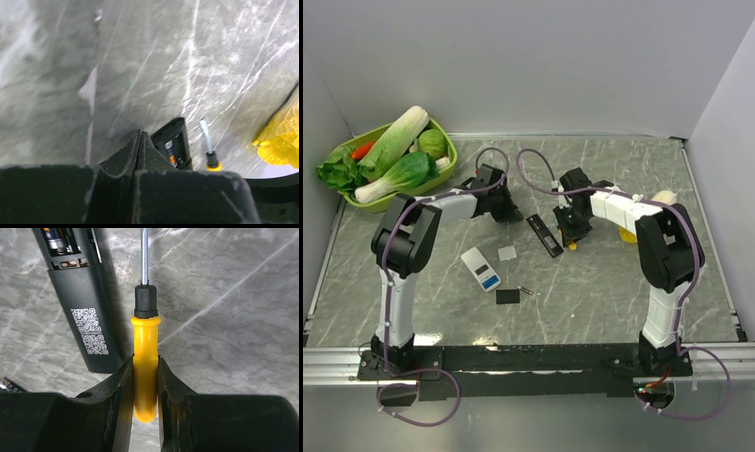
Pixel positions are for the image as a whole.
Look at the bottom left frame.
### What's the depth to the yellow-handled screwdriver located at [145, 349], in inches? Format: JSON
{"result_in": 4.4}

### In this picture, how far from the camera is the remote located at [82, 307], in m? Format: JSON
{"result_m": 0.129}

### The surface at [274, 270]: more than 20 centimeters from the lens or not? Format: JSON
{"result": false}

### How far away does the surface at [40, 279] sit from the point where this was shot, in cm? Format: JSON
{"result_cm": 13.7}

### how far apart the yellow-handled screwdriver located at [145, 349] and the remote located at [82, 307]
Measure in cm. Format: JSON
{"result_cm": 5.7}

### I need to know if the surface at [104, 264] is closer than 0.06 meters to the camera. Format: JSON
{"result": false}

